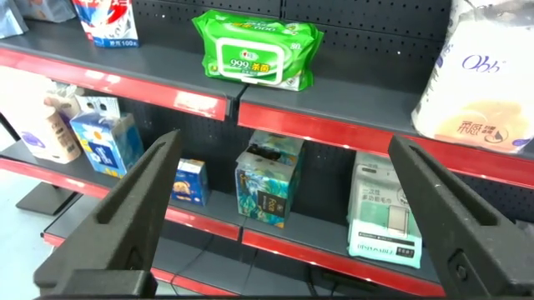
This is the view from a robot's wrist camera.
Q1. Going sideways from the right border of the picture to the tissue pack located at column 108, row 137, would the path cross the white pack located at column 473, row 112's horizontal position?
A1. Yes.

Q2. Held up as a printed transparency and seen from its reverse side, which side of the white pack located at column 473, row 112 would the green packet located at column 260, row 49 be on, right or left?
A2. Right.

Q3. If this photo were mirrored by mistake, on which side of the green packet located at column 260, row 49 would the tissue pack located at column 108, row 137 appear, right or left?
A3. Right.

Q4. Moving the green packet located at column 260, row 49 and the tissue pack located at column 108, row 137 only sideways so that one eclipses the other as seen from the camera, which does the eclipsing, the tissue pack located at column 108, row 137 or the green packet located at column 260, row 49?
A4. The green packet.

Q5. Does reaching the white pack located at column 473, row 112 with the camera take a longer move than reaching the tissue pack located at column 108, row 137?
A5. No.

